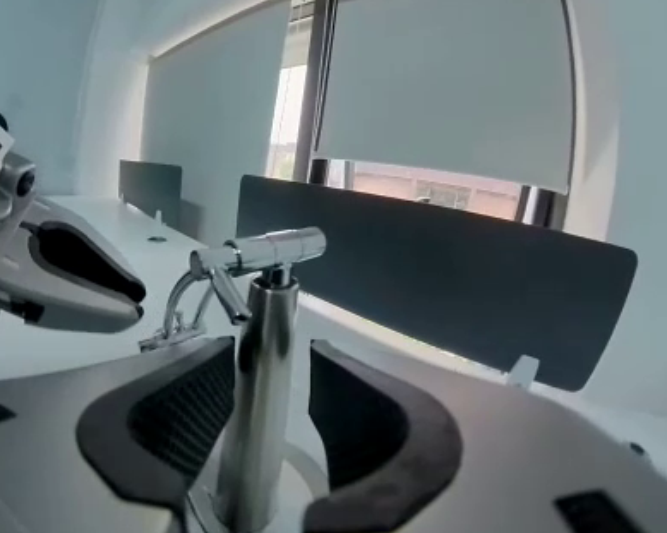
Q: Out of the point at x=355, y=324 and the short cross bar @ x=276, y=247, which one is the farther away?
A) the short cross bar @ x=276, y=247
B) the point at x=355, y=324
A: B
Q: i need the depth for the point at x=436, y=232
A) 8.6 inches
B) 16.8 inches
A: B
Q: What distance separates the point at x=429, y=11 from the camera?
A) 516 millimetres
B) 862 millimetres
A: A
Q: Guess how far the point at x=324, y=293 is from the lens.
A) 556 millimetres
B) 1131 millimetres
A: A
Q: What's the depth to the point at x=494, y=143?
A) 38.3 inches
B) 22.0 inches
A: B
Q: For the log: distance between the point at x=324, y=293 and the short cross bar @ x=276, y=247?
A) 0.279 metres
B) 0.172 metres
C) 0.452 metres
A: C
